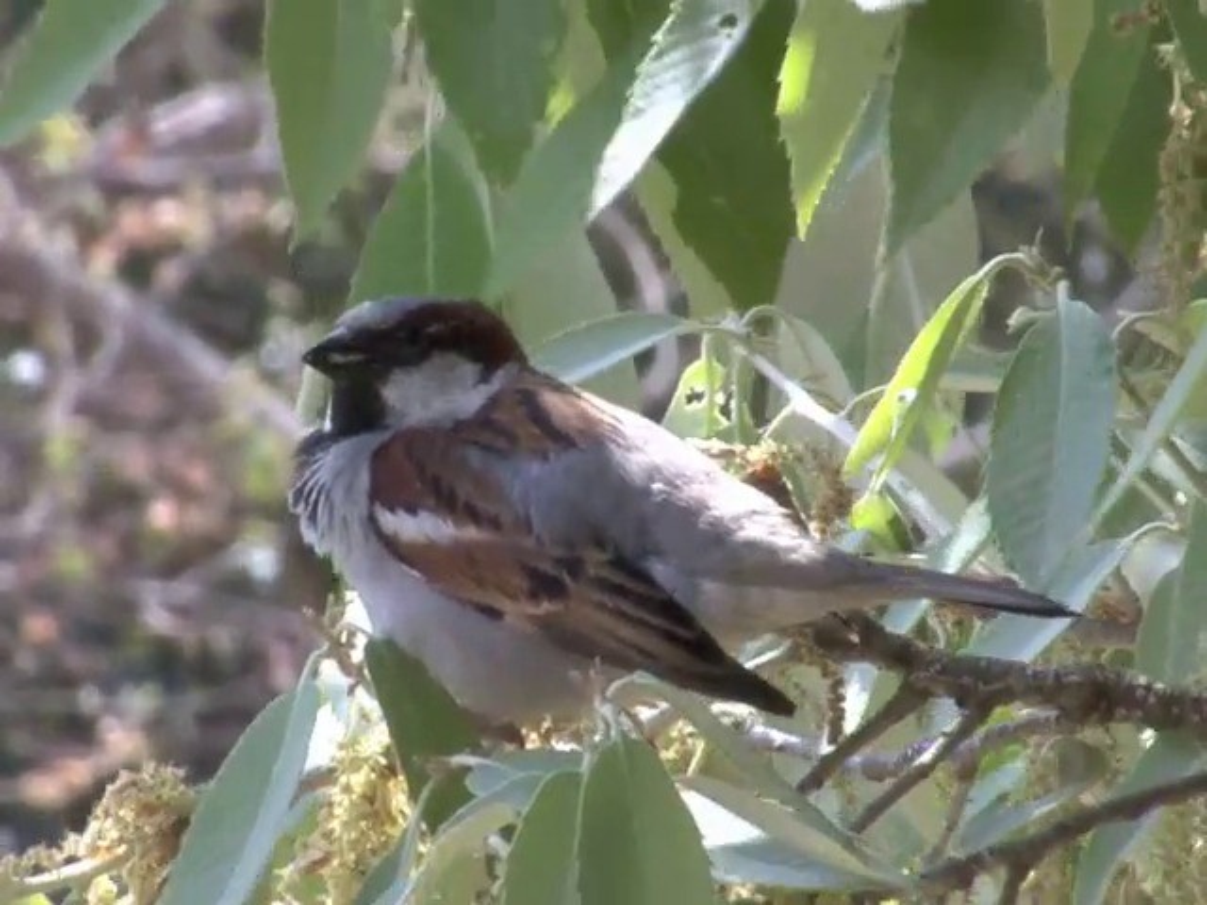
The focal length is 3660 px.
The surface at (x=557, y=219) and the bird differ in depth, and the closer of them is the surface at (x=557, y=219).
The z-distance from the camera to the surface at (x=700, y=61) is 0.528 m.
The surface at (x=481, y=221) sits 0.608 m from the camera.
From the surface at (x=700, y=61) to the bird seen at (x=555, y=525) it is 0.183 m.
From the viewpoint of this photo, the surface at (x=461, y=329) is 0.759 m away.
